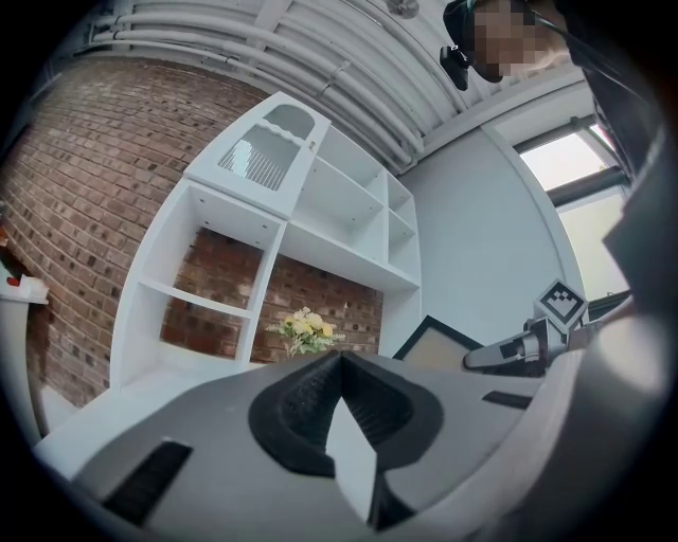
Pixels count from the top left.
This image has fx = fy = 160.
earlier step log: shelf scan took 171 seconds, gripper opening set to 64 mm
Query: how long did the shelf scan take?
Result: the shelf scan took 171 seconds.
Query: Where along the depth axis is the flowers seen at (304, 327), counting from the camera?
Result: 487 millimetres
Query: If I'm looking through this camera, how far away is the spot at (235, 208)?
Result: 344 millimetres
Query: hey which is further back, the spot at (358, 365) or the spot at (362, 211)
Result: the spot at (362, 211)
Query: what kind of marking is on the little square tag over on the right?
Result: it has a black and white checkered pattern, like a fiducial marker.
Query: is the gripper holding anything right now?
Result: nothing that i can see
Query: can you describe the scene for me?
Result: it's a fisheye view of a room with a white shelving unit standing against a brick wall, with some pale yellow and white flowers near the bottom. white pipes run along the ceiling and there's a window on the right. a gripper fills the foreground, and part of a person shows at the top right.
